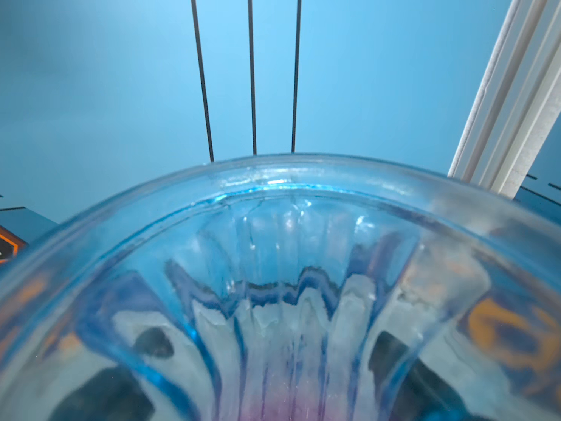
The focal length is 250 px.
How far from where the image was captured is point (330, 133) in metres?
0.24

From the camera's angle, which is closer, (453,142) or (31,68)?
(31,68)

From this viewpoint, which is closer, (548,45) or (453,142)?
(548,45)

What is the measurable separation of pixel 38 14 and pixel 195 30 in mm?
97

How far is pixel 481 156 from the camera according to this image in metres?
0.27

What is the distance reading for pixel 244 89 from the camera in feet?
0.68

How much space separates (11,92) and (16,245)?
0.403 ft

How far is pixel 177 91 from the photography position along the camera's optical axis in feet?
0.64

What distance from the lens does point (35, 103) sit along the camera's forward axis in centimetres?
17.5

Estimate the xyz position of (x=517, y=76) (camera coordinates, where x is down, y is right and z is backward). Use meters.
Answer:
(-0.108, 0.205, -0.229)

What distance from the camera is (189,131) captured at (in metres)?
0.21

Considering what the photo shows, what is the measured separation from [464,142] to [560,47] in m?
0.09

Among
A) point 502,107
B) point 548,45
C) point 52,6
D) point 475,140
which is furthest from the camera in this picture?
point 475,140

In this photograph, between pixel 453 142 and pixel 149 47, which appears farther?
pixel 453 142

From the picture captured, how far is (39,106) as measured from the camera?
0.580 ft

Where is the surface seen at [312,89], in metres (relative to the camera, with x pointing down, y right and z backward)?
(-0.097, 0.027, -0.221)

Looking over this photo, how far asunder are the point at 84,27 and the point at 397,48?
239 mm

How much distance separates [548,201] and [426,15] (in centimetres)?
18.6

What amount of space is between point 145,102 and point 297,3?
13.4cm

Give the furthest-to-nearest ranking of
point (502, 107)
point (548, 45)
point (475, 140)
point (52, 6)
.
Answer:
point (475, 140), point (502, 107), point (548, 45), point (52, 6)

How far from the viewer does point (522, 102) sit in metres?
0.23

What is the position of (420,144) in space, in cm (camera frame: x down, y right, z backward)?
(-6.5, 14.7, -27.5)

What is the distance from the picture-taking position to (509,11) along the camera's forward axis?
0.22 m
